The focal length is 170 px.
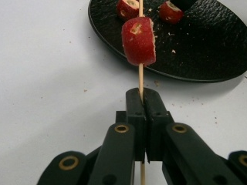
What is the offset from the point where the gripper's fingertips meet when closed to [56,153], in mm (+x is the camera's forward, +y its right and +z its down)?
(8, -58, 36)

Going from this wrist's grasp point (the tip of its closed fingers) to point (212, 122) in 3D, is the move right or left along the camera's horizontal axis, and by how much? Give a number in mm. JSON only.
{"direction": "right", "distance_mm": 73}

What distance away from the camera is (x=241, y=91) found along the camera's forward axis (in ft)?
0.601

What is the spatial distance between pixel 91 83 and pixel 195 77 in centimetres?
9.8

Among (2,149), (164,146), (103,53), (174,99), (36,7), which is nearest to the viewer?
(164,146)

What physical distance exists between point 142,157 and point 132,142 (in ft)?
0.069

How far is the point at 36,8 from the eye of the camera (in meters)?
0.217

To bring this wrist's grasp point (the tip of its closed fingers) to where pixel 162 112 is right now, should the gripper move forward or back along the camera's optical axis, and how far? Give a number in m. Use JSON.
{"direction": "back", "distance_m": 0.035}

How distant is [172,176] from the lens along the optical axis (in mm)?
68

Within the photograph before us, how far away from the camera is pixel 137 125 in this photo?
0.077 m

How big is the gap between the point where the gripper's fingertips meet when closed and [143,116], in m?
0.037

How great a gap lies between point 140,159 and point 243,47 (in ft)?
0.664

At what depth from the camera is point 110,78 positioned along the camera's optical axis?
0.550 ft

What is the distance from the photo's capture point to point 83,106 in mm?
146

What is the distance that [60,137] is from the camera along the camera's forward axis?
128 millimetres

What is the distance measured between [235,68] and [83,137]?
0.167 meters

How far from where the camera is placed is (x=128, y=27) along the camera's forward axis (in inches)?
3.37

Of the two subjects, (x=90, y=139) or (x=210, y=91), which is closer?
(x=90, y=139)

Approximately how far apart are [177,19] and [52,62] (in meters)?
0.163

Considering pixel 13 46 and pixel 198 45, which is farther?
pixel 198 45

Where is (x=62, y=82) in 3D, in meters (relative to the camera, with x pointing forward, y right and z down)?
(0.157, -0.057, -0.010)

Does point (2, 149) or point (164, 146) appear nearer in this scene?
point (164, 146)

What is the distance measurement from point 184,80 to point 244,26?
15.1 centimetres

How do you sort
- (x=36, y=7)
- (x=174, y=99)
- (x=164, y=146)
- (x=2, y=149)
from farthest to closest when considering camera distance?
(x=36, y=7), (x=174, y=99), (x=2, y=149), (x=164, y=146)

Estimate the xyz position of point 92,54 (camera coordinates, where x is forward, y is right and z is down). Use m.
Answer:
(0.183, -0.034, -0.042)

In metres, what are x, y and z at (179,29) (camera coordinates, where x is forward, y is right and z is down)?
(0.220, 0.074, -0.083)

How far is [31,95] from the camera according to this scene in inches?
5.69
